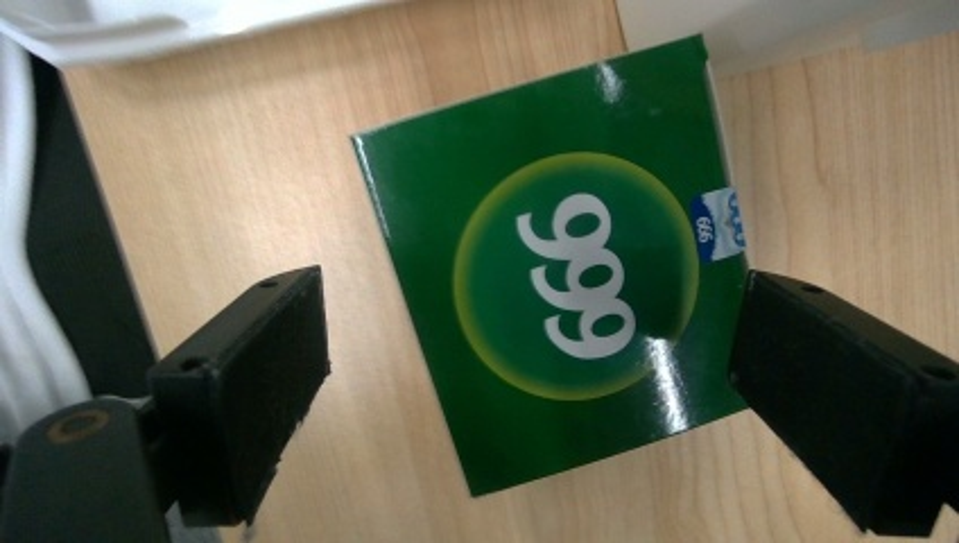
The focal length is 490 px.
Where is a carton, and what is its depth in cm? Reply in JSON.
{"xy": [532, 363], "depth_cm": 10.9}
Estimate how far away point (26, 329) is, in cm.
21.2
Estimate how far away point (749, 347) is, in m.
0.088
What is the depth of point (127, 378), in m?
0.234
